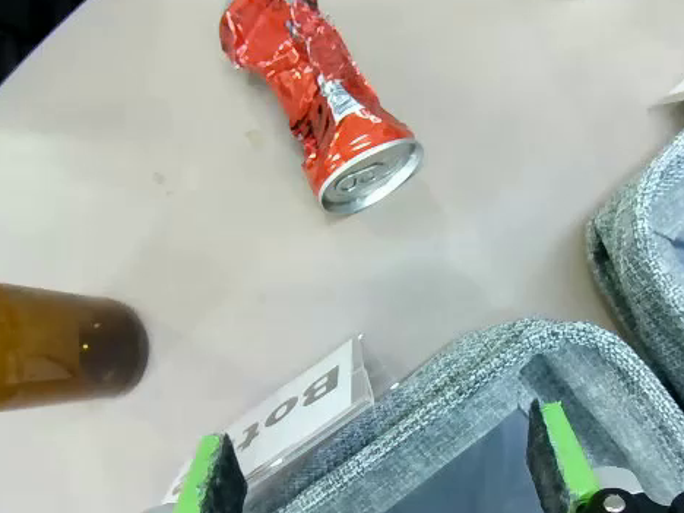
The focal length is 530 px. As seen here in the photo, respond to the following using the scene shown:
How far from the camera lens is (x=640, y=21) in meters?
0.246

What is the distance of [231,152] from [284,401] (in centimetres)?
13.4

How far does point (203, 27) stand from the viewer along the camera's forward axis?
298 millimetres

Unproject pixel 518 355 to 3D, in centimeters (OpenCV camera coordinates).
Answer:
(5.7, 3.2, 16.2)

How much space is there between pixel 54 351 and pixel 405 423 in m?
0.144

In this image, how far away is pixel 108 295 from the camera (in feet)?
0.922

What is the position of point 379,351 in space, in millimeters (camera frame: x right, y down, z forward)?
(18, 45, 247)

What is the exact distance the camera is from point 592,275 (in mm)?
233

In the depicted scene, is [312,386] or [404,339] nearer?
[312,386]

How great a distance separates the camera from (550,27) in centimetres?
25.6

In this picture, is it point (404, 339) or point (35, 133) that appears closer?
point (404, 339)

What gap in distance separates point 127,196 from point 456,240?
0.605ft

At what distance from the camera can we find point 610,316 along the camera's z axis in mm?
228

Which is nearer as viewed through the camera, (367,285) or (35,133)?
(367,285)

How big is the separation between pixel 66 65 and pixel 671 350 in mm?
383

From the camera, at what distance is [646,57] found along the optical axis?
243 mm

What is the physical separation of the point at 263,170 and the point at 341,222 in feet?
0.168

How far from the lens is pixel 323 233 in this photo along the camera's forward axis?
0.857ft

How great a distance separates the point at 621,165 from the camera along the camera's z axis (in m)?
0.237

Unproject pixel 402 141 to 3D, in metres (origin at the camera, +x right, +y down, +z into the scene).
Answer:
(0.025, -0.048, 0.214)

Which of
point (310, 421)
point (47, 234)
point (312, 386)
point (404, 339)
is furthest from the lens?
point (47, 234)

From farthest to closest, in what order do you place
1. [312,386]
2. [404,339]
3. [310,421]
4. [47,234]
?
[47,234], [404,339], [312,386], [310,421]

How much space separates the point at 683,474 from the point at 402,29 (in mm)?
251
